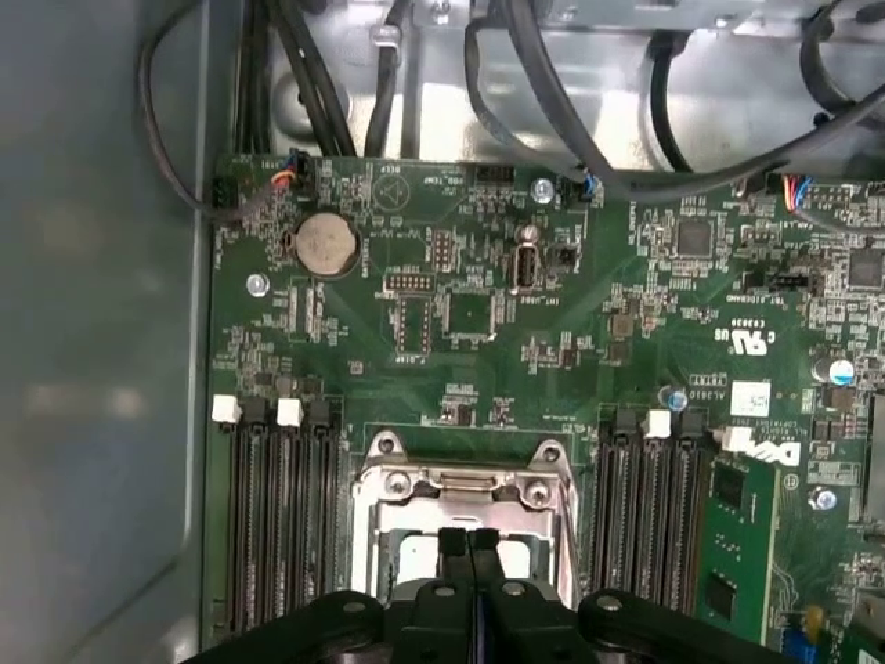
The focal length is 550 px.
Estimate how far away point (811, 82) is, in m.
0.17
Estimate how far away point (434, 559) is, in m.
0.18
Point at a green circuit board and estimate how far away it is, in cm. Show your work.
Pixel: (452, 307)
Edge pixels: (241, 400), (870, 404)
Span in the image = √((870 − 241)² + (404 − 400)²) = 629 px
Physical span ≈ 20.7 cm
Distance = focal length × physical span / span in the image = 550 × 20.7 / 629 = 18.1 cm
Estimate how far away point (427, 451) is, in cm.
18.7
